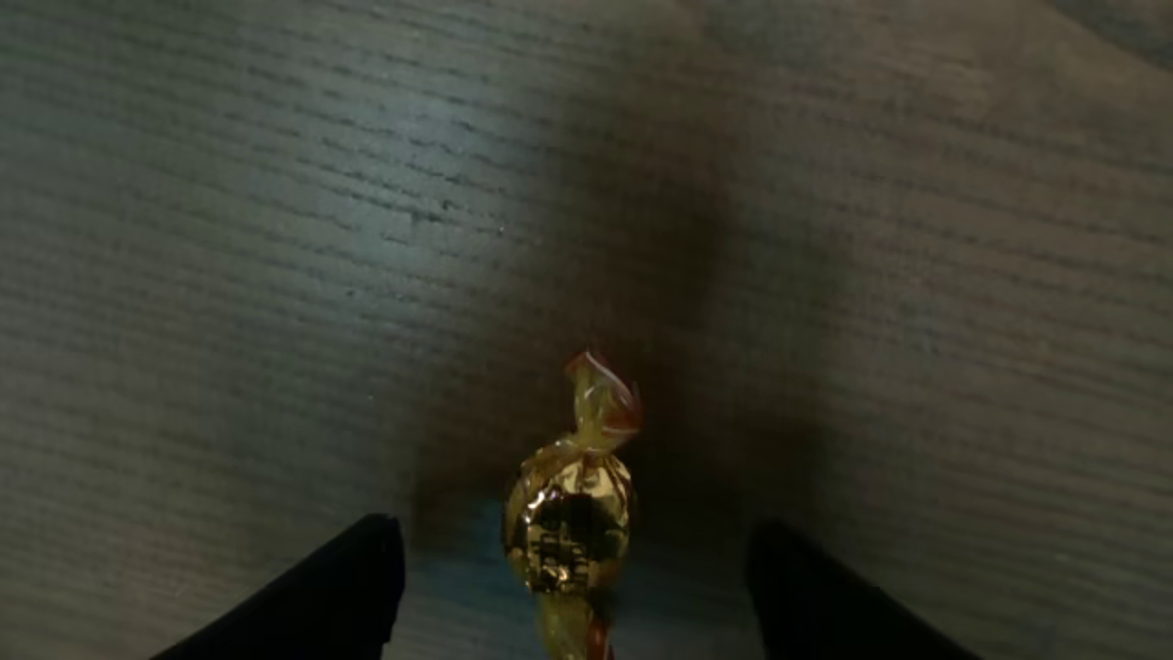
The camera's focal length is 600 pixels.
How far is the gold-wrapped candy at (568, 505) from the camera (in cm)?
8.6
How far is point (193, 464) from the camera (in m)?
0.11
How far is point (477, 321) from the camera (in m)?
0.10
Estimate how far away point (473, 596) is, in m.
0.08
